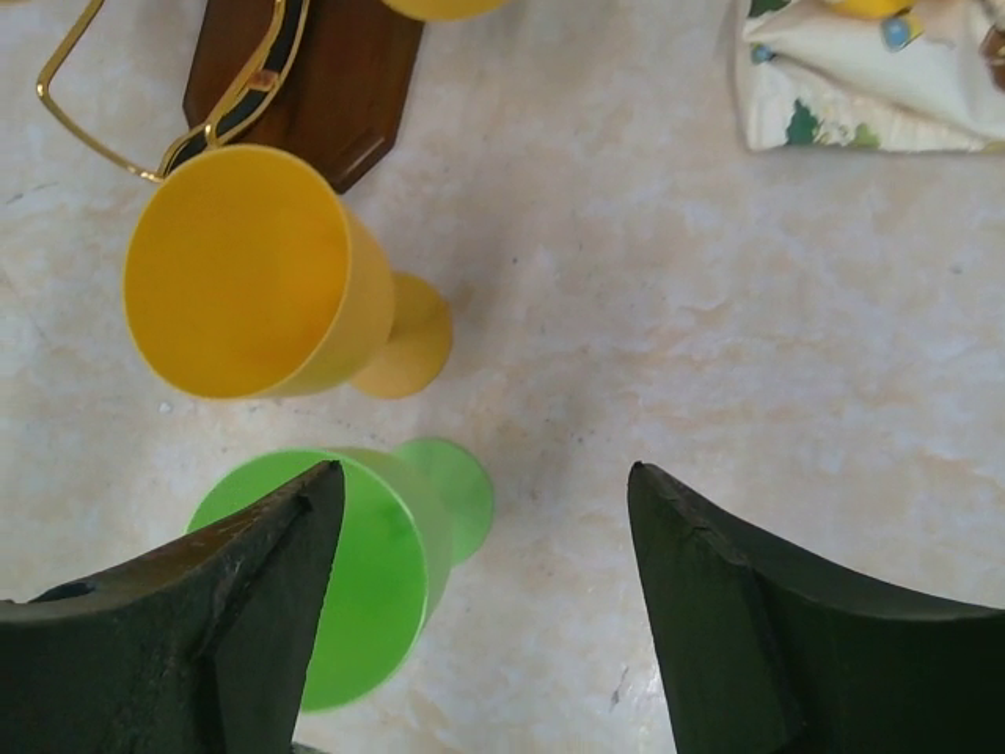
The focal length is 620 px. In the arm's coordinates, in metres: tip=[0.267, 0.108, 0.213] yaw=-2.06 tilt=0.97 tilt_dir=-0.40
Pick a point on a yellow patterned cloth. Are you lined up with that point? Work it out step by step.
Yellow patterned cloth: at (873, 74)
Going straight down, the gripper lands at: (540, 450)
Offset right in the picture ≈ 0.169 m
Offset up in the picture ≈ 0.185 m
Picture right, in the arm's axes = (cos(yaw), sin(yaw)) = (cos(-2.06), sin(-2.06)) = (-0.470, -0.883)
Picture up, in the arm's axes = (-sin(yaw), cos(yaw)) = (0.883, -0.470)
Move = offset right × picture right + offset up × picture up = 0.169 × (-0.470, -0.883) + 0.185 × (0.883, -0.470) = (0.084, -0.236) m
New position = tip + move = (0.267, 0.108) + (0.084, -0.236) = (0.351, -0.128) m
Distance to move = √(0.084² + (-0.236)²) = 0.251 m
Lined up (within 0.02 m)? 0.251 ≥ 0.02, so no
